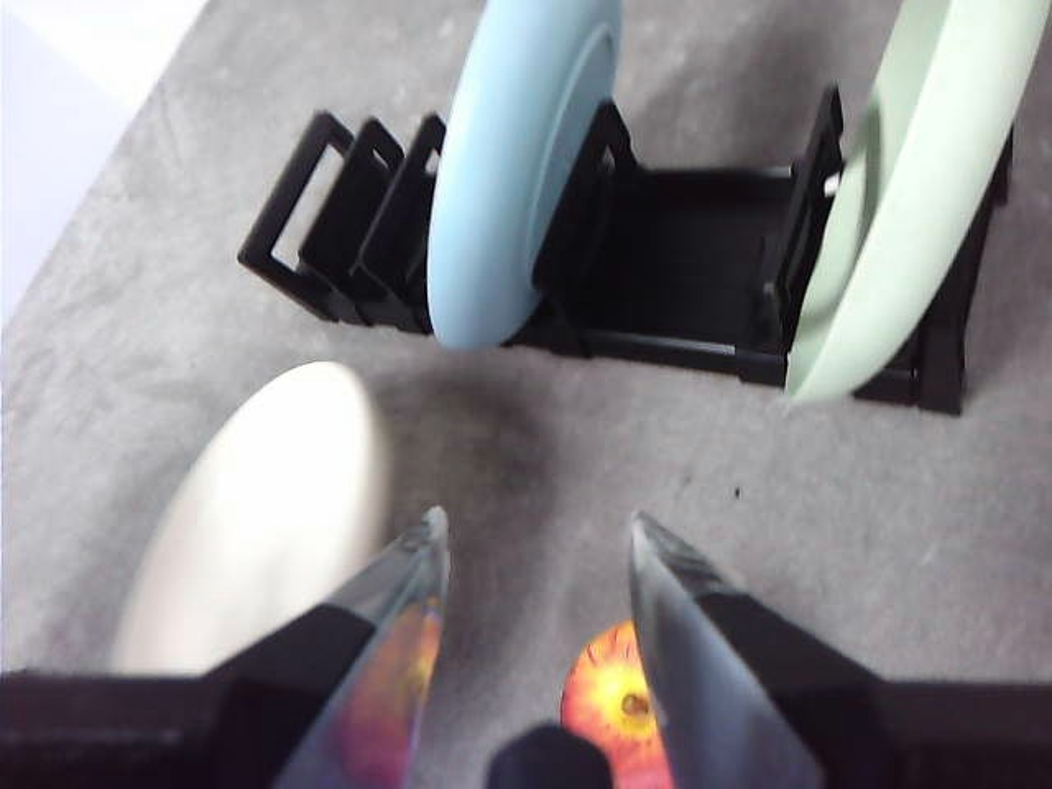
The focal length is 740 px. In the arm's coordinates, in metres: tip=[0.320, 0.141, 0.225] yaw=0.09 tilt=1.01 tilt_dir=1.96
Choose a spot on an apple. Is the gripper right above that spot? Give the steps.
Apple: pixel (617, 699)
Going straight down, the gripper lands at: (758, 721)
Offset right in the image ≈ -0.038 m
Offset up in the image ≈ 0.000 m
Image right, in the arm's axes = (cos(yaw), sin(yaw)) = (cos(0.09), sin(0.09)) = (0.996, 0.090)
Image up, in the arm's axes = (-sin(yaw), cos(yaw)) = (-0.090, 0.996)
Move = offset right * image right + offset up * image up = -0.038 * (0.996, 0.090) + 0.000 * (-0.090, 0.996) = (-0.038, -0.003) m
Target = tip + move = (0.320, 0.141) + (-0.038, -0.003) = (0.282, 0.138) m
Distance to move = sqrt((-0.038)^2 + (-0.003)^2) = 0.038 m
Lined up (within 0.02 m)? 0.038 >= 0.02, so no
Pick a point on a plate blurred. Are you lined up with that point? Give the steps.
Plate blurred: pixel (265, 512)
Going straight down, the gripper lands at: (758, 721)
Offset right in the image ≈ -0.242 m
Offset up in the image ≈ 0.114 m
Image right, in the arm's axes = (cos(yaw), sin(yaw)) = (cos(0.09), sin(0.09)) = (0.996, 0.090)
Image up, in the arm's axes = (-sin(yaw), cos(yaw)) = (-0.090, 0.996)
Move = offset right * image right + offset up * image up = -0.242 * (0.996, 0.090) + 0.114 * (-0.090, 0.996) = (-0.251, 0.092) m
Target = tip + move = (0.320, 0.141) + (-0.251, 0.092) = (0.069, 0.233) m
Distance to move = sqrt((-0.251)^2 + 0.092^2) = 0.267 m
Lined up (within 0.02 m)? 0.267 >= 0.02, so no
